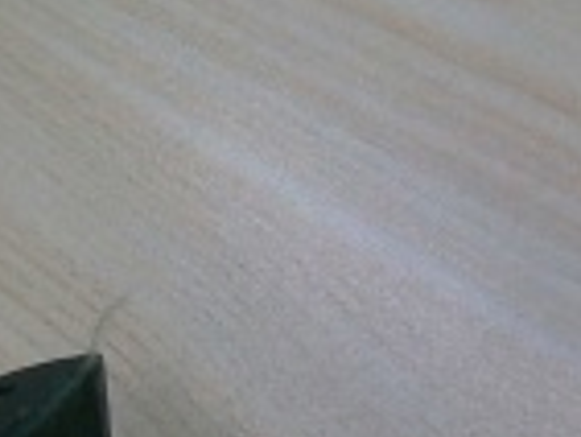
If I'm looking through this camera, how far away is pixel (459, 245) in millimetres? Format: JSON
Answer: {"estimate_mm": 115}
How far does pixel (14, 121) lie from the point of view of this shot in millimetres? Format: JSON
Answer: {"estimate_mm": 138}
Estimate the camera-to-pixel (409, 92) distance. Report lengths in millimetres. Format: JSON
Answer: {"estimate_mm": 131}
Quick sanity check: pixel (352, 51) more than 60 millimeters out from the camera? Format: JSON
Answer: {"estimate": true}
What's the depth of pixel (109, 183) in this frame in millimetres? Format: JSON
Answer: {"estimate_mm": 129}
